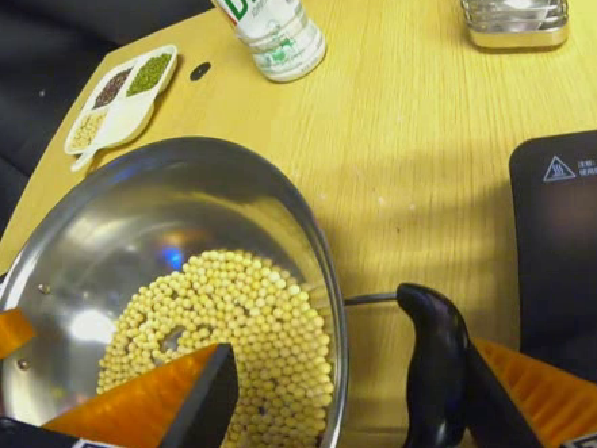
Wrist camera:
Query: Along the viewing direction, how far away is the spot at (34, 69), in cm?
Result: 67.1
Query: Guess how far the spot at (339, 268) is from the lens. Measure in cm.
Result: 25.2
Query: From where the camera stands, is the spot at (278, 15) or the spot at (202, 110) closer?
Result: spot at (278, 15)
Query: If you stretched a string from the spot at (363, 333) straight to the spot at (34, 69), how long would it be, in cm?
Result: 80.4
